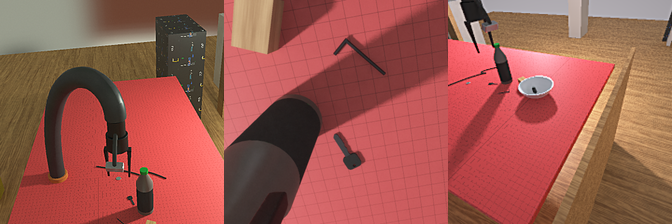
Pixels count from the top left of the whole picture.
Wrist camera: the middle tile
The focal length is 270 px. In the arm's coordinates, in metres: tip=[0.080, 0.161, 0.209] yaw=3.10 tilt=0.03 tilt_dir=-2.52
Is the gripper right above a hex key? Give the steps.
Hex key: at (360, 53)
Where the gripper would land: (365, 79)
Gap right in the picture: about -0.006 m
Gap up in the picture: about 0.030 m
Picture right, in the arm's axes = (cos(yaw), sin(yaw)) = (cos(3.10), sin(3.10)) = (-0.999, 0.042)
Picture up, in the arm's axes = (-sin(yaw), cos(yaw)) = (-0.042, -0.999)
Move = gap right * picture right + gap up * picture up = -0.006 * (-0.999, 0.042) + 0.030 * (-0.042, -0.999) = (0.005, -0.030) m
Target = tip + move = (0.080, 0.161) + (0.005, -0.030) = (0.085, 0.131) m
Length of the move = sqrt(0.005^2 + (-0.030)^2) = 0.030 m
Lined up (within 0.02 m)? 0.030 >= 0.02, so no
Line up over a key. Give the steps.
Key: at (348, 156)
Where the gripper would land: (365, 79)
Gap right in the picture: about -0.022 m
Gap up in the picture: about -0.098 m
Picture right, in the arm's axes = (cos(yaw), sin(yaw)) = (cos(3.10), sin(3.10)) = (-0.999, 0.042)
Picture up, in the arm's axes = (-sin(yaw), cos(yaw)) = (-0.042, -0.999)
Move = gap right * picture right + gap up * picture up = -0.022 * (-0.999, 0.042) + (-0.098) * (-0.042, -0.999) = (0.026, 0.097) m
Target = tip + move = (0.080, 0.161) + (0.026, 0.097) = (0.106, 0.258) m
Length of the move = sqrt(0.026^2 + 0.097^2) = 0.100 m
Lined up to begin with (within 0.02 m)? 0.100 >= 0.02, so no
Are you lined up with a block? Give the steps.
Block: at (257, 24)
Where the gripper would land: (365, 79)
Gap right in the picture: about -0.101 m
Gap up in the picture: about 0.059 m
Picture right, in the arm's axes = (cos(yaw), sin(yaw)) = (cos(3.10), sin(3.10)) = (-0.999, 0.042)
Picture up, in the arm's axes = (-sin(yaw), cos(yaw)) = (-0.042, -0.999)
Move = gap right * picture right + gap up * picture up = -0.101 * (-0.999, 0.042) + 0.059 * (-0.042, -0.999) = (0.098, -0.063) m
Target = tip + move = (0.080, 0.161) + (0.098, -0.063) = (0.178, 0.098) m
Length of the move = sqrt(0.098^2 + (-0.063)^2) = 0.117 m
Lined up (within 0.02 m)? 0.117 >= 0.02, so no
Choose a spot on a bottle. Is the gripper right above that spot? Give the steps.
Bottle: at (269, 156)
Where the gripper would land: (365, 79)
Gap right in the picture: about -0.067 m
Gap up in the picture: about -0.023 m
Picture right, in the arm's axes = (cos(yaw), sin(yaw)) = (cos(3.10), sin(3.10)) = (-0.999, 0.042)
Picture up, in the arm's axes = (-sin(yaw), cos(yaw)) = (-0.042, -0.999)
Move = gap right * picture right + gap up * picture up = -0.067 * (-0.999, 0.042) + (-0.023) * (-0.042, -0.999) = (0.068, 0.020) m
Target = tip + move = (0.080, 0.161) + (0.068, 0.020) = (0.148, 0.181) m
Length of the move = sqrt(0.068^2 + 0.020^2) = 0.071 m
Lined up (within 0.02 m)? 0.071 >= 0.02, so no
